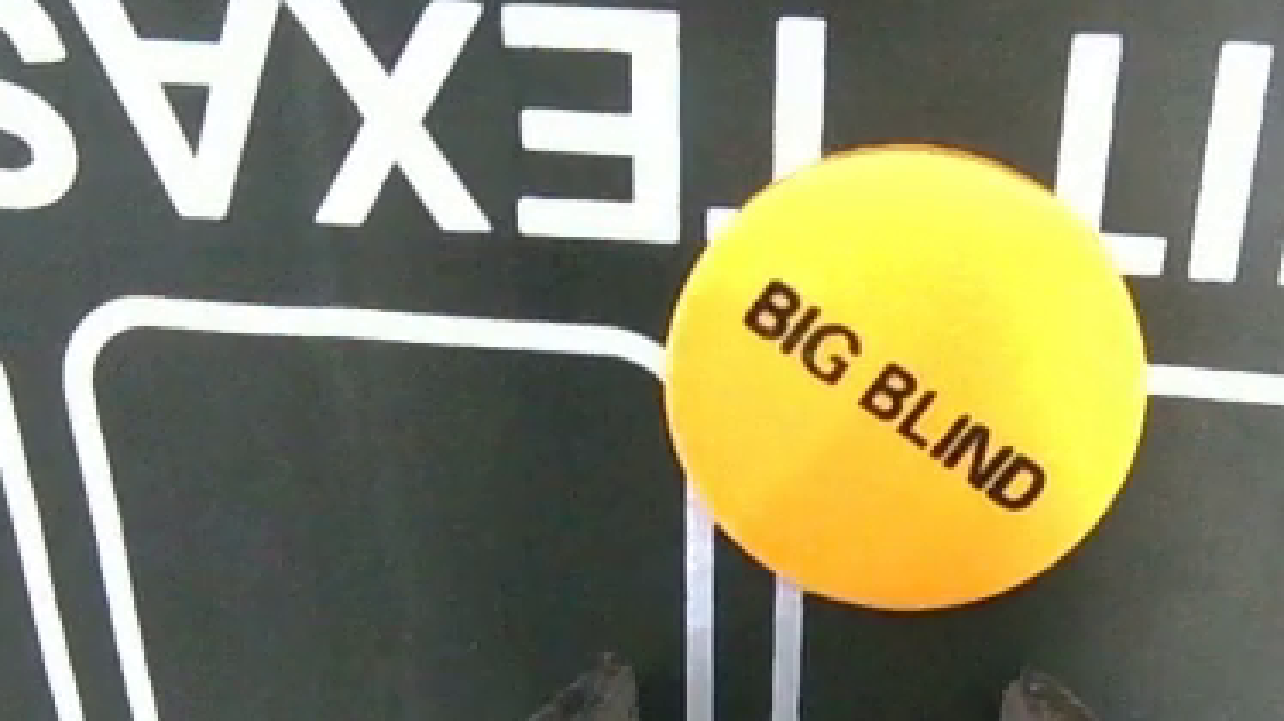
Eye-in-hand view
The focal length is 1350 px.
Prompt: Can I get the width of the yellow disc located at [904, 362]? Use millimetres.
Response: 47

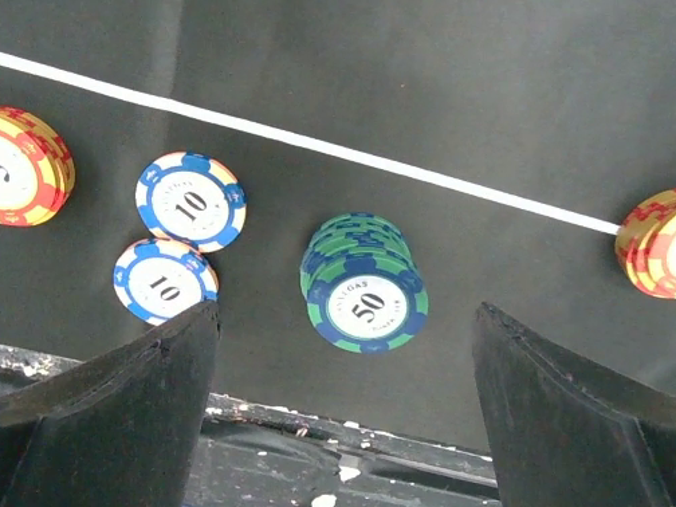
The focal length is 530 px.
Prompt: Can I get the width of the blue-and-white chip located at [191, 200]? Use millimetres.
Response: 40

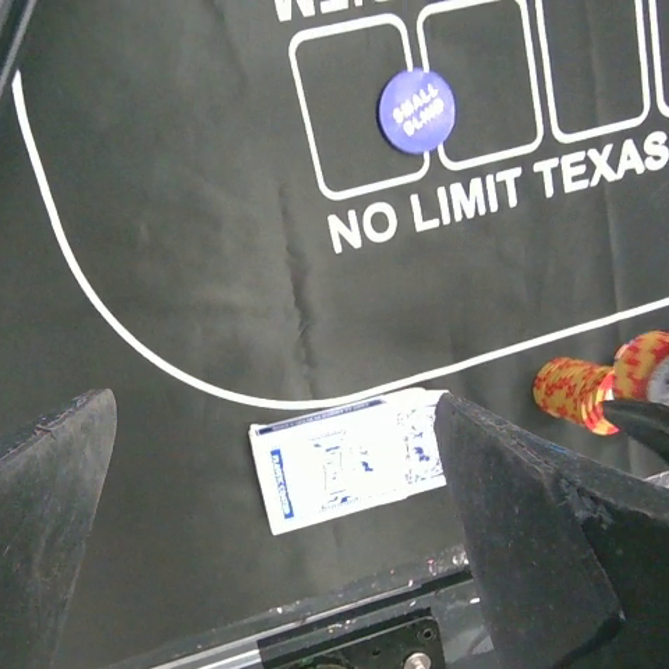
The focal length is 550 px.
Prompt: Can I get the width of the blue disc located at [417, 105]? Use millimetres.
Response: 48

